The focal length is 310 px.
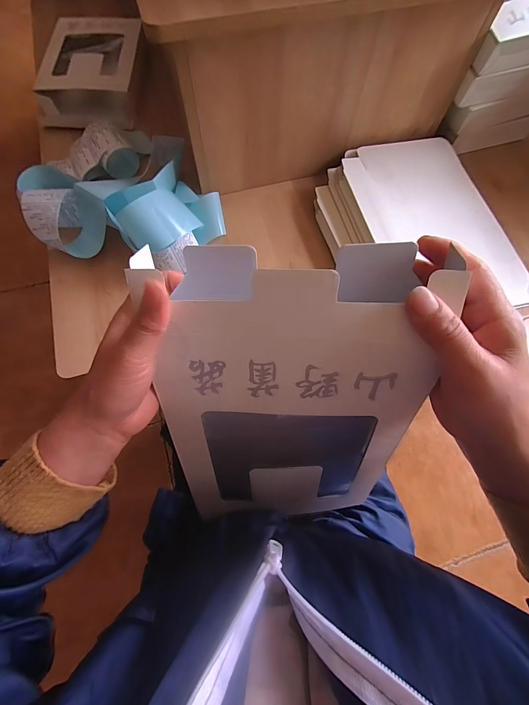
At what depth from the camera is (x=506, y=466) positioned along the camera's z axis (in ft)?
0.665

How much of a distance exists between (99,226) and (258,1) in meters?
0.417

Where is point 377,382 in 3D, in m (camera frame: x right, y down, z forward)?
(0.083, 0.022, 0.230)

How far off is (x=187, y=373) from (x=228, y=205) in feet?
1.776

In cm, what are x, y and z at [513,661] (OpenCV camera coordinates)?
(12.8, 15.9, 16.1)

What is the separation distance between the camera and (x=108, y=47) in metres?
0.749

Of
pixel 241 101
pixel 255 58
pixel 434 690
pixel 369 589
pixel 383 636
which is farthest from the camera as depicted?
pixel 241 101

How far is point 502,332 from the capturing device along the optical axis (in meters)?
0.189

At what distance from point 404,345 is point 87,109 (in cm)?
94.5

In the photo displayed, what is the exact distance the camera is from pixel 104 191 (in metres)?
0.564

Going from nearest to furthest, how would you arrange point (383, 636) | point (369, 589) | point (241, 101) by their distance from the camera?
point (383, 636), point (369, 589), point (241, 101)

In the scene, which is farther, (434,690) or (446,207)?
(446,207)

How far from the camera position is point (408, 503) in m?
0.918

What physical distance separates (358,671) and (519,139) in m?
1.027

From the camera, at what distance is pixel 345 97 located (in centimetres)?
55.4

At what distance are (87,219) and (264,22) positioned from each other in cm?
43.5

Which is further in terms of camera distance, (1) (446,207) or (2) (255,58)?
(1) (446,207)

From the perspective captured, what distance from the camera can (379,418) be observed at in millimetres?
260

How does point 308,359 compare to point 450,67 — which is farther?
point 450,67

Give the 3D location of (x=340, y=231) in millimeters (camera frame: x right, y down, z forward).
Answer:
(147, -233, 602)

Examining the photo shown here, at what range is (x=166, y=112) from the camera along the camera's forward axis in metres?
0.764

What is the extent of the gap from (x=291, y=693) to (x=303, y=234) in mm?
651

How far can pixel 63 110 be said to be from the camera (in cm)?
74.5
